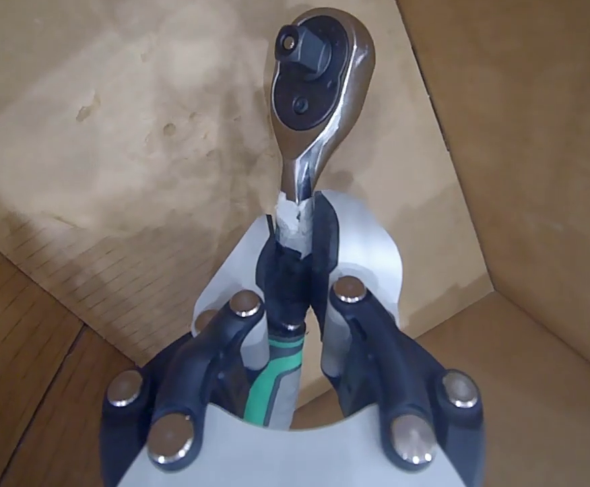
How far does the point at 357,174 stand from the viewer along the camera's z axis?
0.572 ft

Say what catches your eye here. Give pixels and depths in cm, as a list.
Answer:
- ratchet wrench (318, 76): 9.1 cm
- bare box floor (122, 67): 13.2 cm

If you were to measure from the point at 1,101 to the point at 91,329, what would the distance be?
0.124 meters

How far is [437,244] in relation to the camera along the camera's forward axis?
8.04 inches

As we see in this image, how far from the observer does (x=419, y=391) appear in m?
0.068

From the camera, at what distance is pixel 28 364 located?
0.151 meters

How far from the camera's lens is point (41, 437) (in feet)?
0.466

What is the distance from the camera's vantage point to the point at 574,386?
0.174 m

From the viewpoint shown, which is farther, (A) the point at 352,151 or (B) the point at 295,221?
(A) the point at 352,151

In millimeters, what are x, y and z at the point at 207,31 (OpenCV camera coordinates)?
(-38, -89, 130)

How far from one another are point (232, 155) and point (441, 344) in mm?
189

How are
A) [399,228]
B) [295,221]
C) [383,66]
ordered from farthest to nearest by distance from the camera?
[399,228] > [383,66] > [295,221]

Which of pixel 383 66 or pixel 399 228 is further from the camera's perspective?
pixel 399 228

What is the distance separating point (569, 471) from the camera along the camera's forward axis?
158 millimetres

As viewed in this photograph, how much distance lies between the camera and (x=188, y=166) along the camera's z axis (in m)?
0.157

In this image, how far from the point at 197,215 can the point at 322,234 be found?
8.7 cm

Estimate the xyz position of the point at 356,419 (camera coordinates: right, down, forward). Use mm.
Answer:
(12, 33, 65)

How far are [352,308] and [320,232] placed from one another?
0.103 ft
